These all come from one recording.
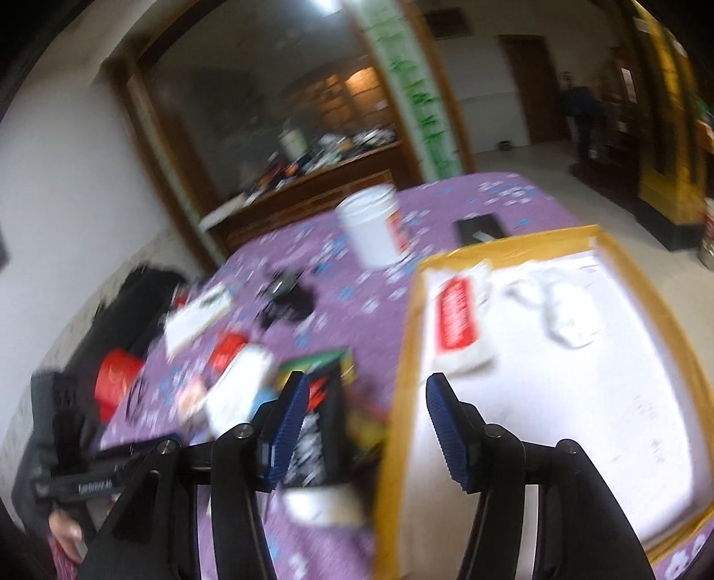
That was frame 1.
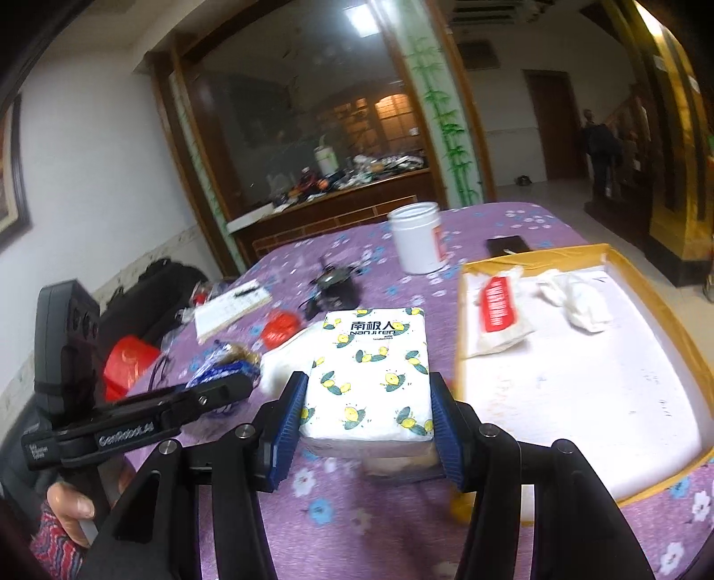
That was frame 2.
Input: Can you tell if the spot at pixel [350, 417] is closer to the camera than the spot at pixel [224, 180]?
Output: yes
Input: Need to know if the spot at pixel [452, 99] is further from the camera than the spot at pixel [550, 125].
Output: no
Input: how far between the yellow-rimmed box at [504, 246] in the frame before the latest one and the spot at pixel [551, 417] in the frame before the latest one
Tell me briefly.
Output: Best guess: 19 cm.
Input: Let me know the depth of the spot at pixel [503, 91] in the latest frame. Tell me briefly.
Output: Approximately 289 cm.
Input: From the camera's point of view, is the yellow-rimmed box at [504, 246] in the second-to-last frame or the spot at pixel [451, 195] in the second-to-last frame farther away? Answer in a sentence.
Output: The spot at pixel [451, 195] in the second-to-last frame lies farther out.
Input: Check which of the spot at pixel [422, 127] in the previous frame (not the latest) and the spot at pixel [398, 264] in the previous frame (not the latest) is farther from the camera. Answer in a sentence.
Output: That would be the spot at pixel [422, 127] in the previous frame (not the latest).
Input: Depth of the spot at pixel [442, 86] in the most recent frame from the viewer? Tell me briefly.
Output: 99 cm from the camera.
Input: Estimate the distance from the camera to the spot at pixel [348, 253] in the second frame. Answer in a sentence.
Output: Its depth is about 63 cm.
